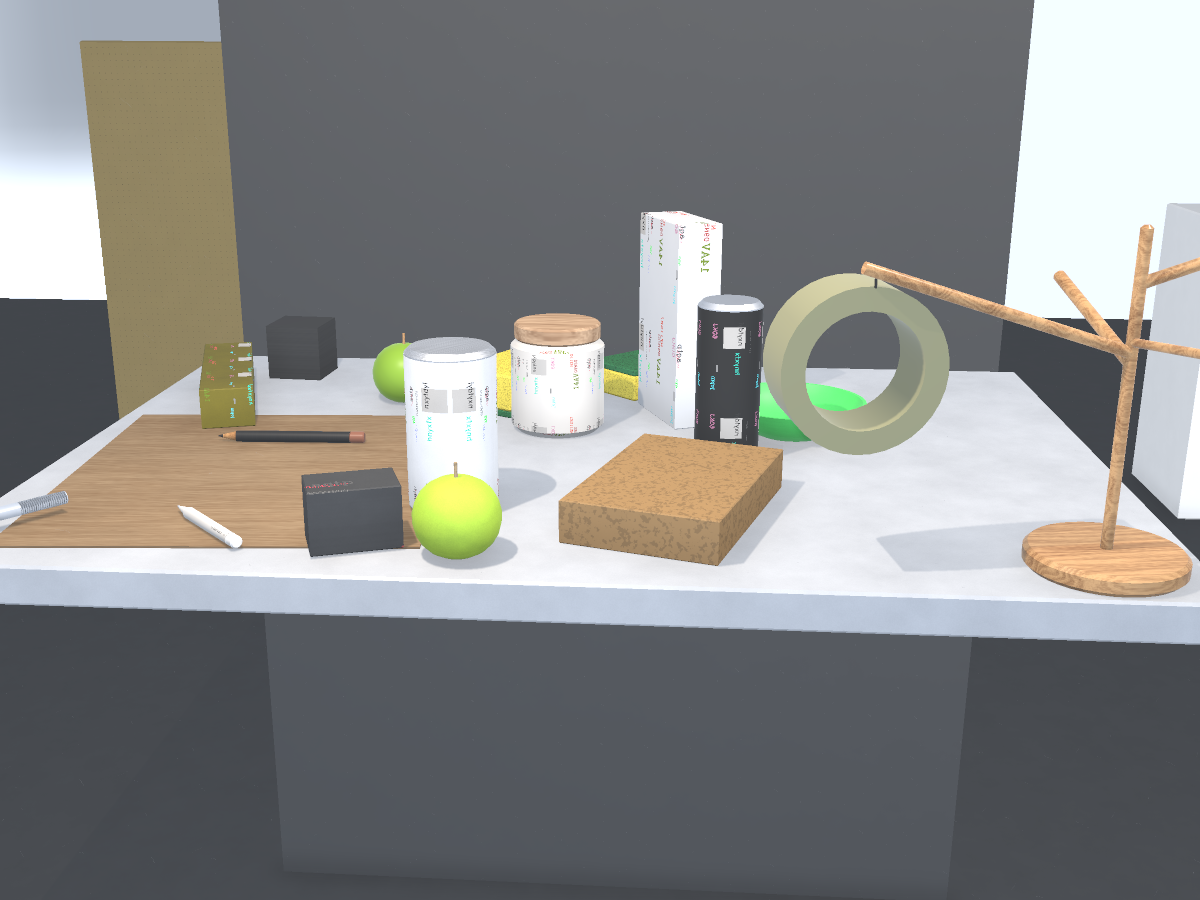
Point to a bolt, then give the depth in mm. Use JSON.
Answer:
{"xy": [33, 505], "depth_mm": 932}

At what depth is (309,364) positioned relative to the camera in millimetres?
1340

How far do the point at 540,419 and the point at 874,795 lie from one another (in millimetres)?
827

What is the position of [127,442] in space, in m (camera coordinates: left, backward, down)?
(0.405, -1.126, -0.006)

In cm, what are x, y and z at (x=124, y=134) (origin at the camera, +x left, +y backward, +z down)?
(121.5, -335.9, -80.6)

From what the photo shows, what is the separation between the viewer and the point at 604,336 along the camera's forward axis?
153.5cm

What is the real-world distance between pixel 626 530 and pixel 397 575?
15.6cm

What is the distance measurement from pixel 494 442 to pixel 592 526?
0.11m

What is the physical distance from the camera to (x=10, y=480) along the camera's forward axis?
336.1 cm

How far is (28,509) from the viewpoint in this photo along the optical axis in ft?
3.05

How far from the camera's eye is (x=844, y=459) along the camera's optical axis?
3.598ft

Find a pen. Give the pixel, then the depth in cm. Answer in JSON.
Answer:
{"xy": [296, 436], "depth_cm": 112.3}

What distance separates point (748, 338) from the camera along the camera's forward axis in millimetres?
1043

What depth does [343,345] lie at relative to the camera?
1.56 meters

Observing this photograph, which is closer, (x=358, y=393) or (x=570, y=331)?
(x=570, y=331)

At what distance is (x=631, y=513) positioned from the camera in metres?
0.88

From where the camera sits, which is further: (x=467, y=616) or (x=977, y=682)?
(x=977, y=682)

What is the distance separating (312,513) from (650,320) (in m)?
0.45

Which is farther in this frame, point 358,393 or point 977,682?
point 977,682
